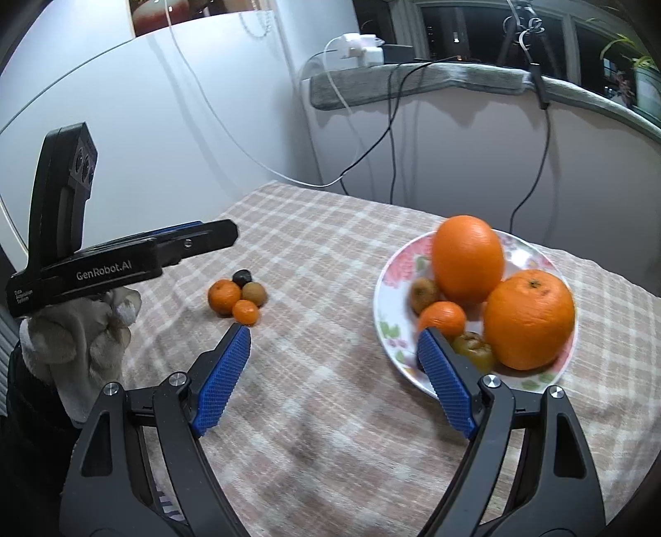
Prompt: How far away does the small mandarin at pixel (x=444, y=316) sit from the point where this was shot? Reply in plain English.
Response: It's 16.3 centimeters away.

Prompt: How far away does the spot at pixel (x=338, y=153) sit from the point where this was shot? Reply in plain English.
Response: It's 55.1 centimeters away.

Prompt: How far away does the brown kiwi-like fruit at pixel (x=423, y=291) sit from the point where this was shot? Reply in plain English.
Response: It's 19.2 centimeters away.

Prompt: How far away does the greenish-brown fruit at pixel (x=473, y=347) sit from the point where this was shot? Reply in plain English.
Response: It's 14.0 centimeters away.

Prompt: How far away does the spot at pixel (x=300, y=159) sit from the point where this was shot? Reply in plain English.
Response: It's 57.9 centimeters away.

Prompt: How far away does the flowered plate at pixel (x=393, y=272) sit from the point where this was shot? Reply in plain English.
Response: It's 21.8 centimeters away.

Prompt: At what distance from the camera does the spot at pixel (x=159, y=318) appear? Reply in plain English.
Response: Maybe 27.1 centimeters.

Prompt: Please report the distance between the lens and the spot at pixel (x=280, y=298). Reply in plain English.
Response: Looks like 26.5 centimeters.

